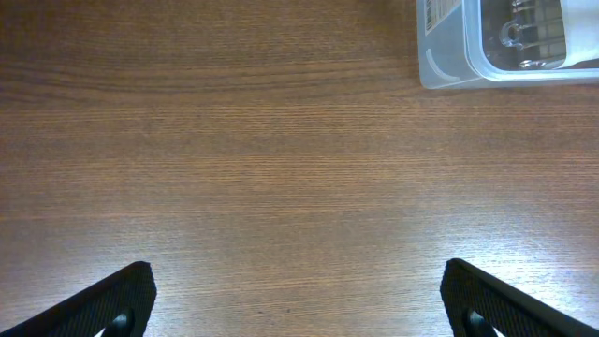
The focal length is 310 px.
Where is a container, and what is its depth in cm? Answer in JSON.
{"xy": [491, 41], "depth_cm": 27.0}
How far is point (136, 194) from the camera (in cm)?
27.0
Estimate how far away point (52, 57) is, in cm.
25.8
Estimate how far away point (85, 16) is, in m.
0.257
